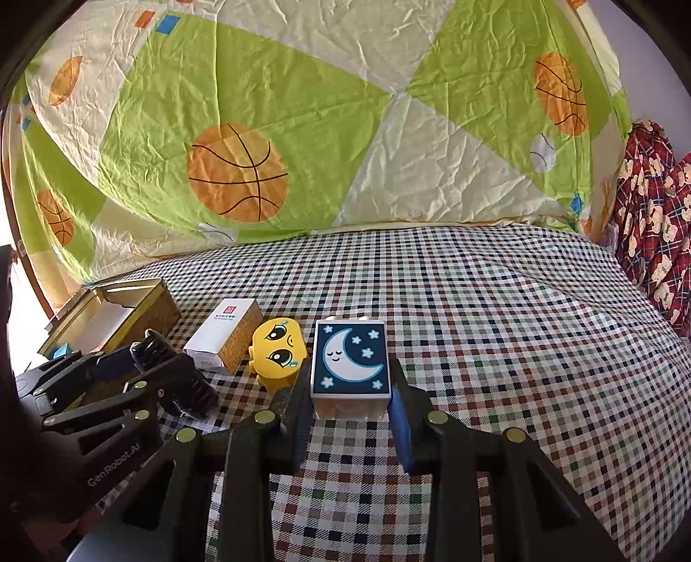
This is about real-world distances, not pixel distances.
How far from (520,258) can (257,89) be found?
41.2 centimetres

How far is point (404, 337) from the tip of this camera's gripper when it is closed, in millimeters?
96

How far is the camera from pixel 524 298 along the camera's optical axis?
23.5cm

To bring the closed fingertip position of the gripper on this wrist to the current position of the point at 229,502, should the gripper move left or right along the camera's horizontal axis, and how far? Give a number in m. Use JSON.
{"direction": "left", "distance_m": 0.028}

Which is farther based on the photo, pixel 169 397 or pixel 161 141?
pixel 161 141

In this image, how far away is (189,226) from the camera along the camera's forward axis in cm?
37.5

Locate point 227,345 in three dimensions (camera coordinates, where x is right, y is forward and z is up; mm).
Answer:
(-97, 195, -38)

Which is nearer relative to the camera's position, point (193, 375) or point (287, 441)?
point (287, 441)

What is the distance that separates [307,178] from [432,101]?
0.673 feet

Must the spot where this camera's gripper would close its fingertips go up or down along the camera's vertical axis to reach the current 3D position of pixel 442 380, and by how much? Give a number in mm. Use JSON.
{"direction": "down", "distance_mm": 22}

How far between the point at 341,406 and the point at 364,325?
0.118 ft

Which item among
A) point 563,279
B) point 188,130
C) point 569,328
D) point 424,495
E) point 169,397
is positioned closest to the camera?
point 424,495

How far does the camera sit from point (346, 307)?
25.6 centimetres

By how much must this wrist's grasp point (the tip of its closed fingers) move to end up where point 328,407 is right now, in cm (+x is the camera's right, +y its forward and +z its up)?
(-0.9, -2.9, -0.7)

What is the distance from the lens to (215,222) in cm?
36.6

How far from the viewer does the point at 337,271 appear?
31.4 cm

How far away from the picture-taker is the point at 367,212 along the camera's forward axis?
371 millimetres

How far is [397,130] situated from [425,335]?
26.8cm

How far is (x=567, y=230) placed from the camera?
1.128ft

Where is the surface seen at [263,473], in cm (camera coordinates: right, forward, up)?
(-2.2, 5.5, -4.5)

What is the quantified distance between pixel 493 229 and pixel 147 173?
0.559m

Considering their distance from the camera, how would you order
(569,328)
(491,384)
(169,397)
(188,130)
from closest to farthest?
(169,397) → (491,384) → (569,328) → (188,130)

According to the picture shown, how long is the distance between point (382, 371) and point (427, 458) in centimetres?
4.2

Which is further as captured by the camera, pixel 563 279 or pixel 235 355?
pixel 563 279

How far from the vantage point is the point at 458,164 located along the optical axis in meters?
0.322

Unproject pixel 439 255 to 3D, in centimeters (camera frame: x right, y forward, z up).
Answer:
(11.5, 31.7, 5.3)

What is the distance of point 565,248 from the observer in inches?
11.41
